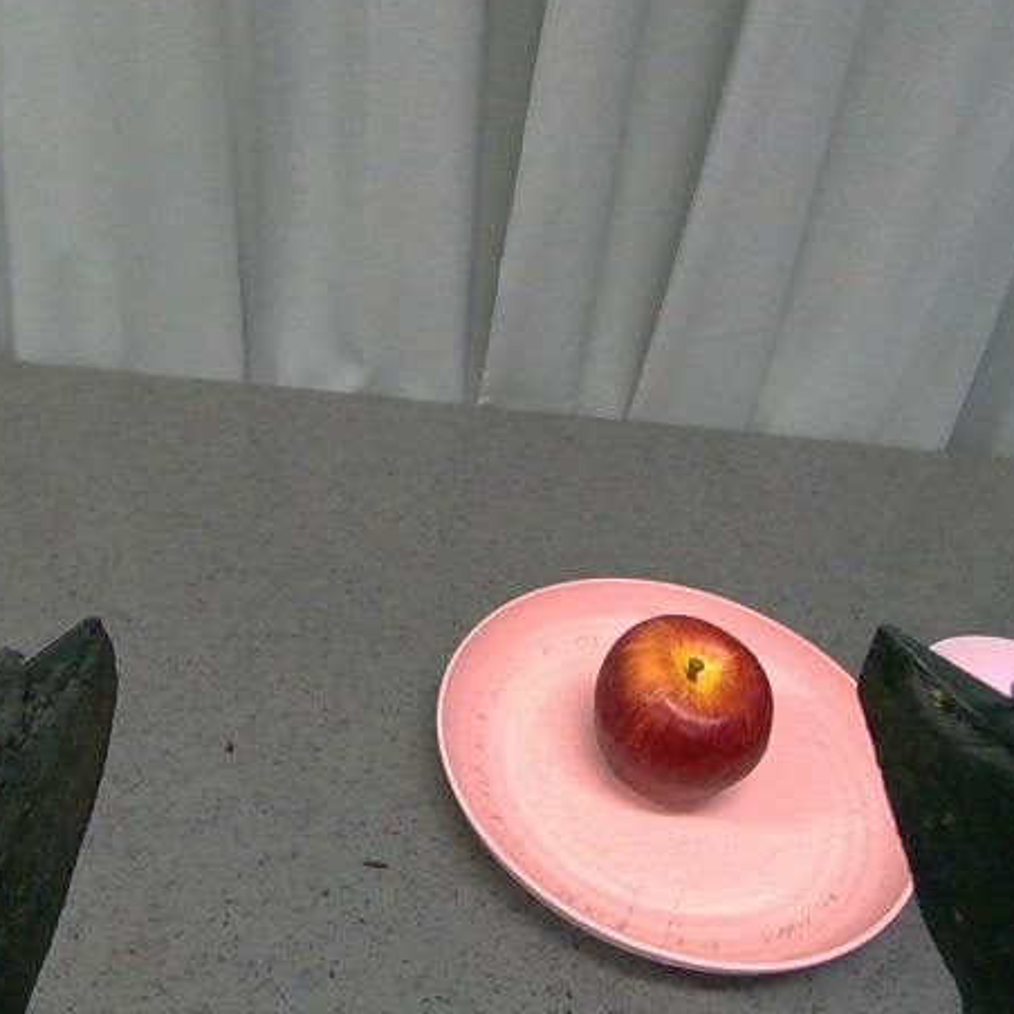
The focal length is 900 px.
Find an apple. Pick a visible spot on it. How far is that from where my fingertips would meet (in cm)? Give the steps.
Where the fingertips would meet: at (489, 652), depth ≈ 10.2 cm
Apple: at (680, 689), depth ≈ 38.8 cm
Forward = object depth − fingertip depth = 38.8 − 10.2 = 28.6 cm
Right of the fingertips ≈ 11.2 cm
Down from the fingertips ≈ 6.9 cm
Distance = √(forward² + right² + down²) = √(28.6² + 11.2² + 6.9²) = 31.5 cm
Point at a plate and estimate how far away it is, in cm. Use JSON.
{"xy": [781, 873], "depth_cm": 39.4}
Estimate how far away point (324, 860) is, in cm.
39.2
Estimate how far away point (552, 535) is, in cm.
60.6
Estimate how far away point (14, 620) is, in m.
0.51
